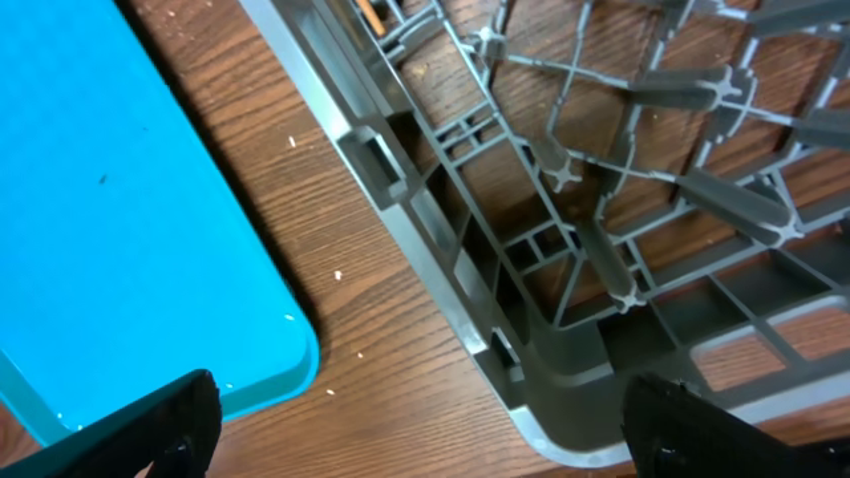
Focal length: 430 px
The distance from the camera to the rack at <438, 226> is 177 mm.
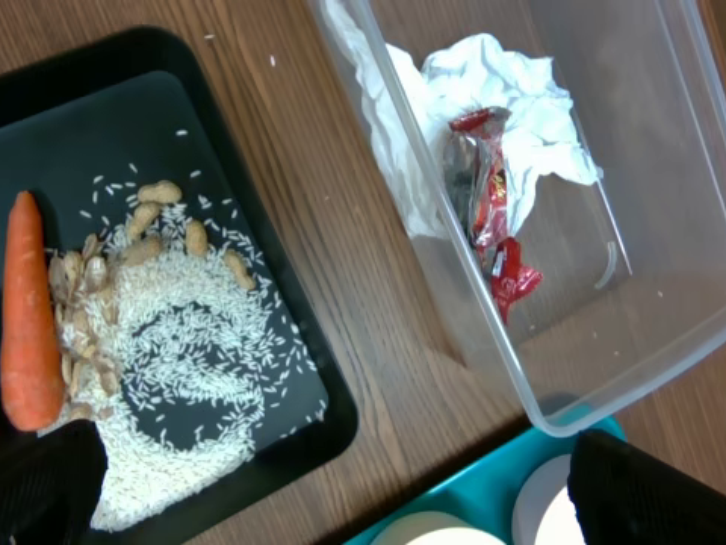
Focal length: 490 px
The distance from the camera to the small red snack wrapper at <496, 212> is 312 mm.
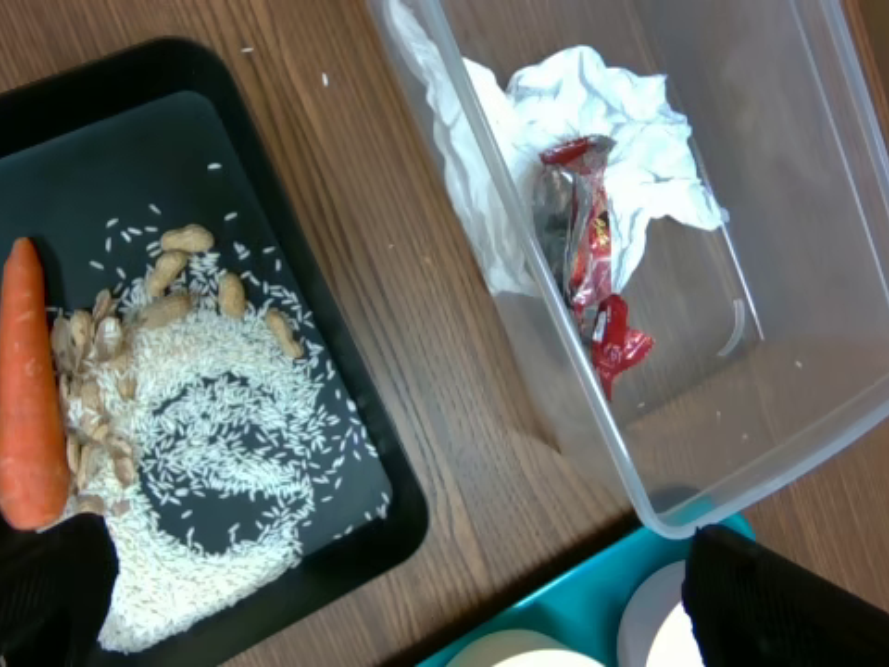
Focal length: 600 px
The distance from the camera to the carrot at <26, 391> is 273 mm.
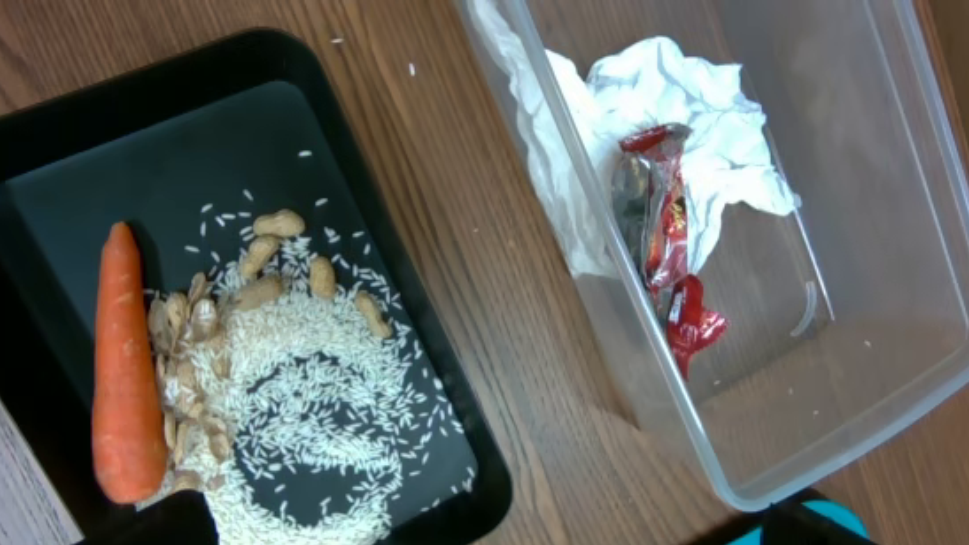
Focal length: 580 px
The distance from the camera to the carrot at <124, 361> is 269 mm.
